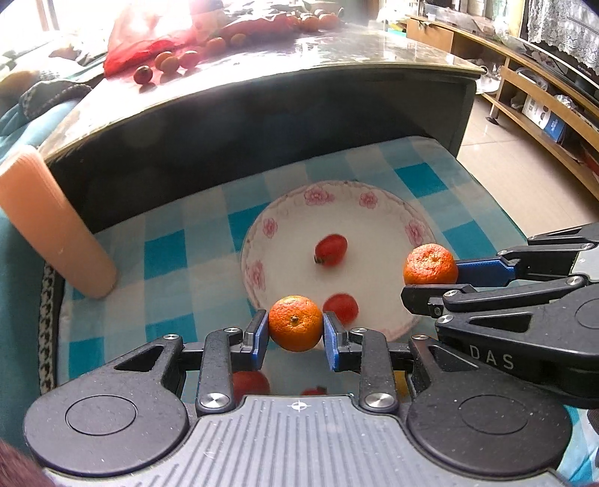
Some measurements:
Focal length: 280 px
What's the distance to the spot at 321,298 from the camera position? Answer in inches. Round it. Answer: Approx. 10 in.
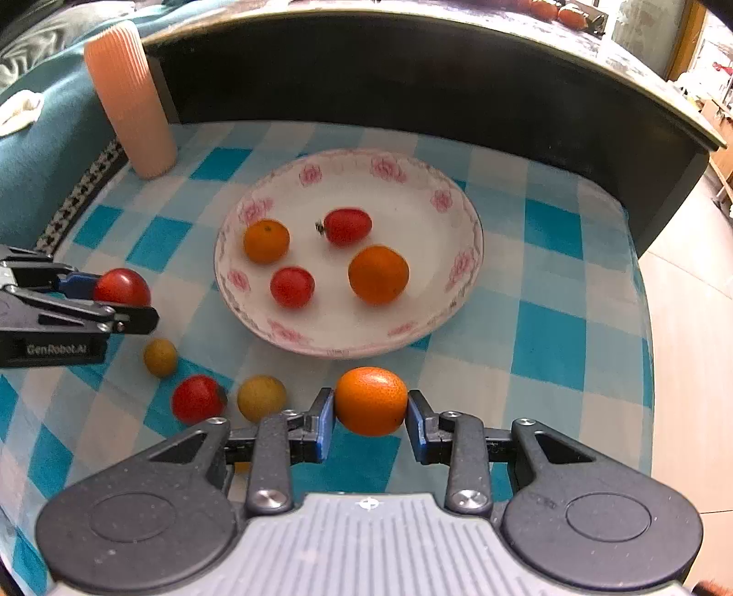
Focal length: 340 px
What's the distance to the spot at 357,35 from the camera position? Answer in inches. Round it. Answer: Approx. 9 in.
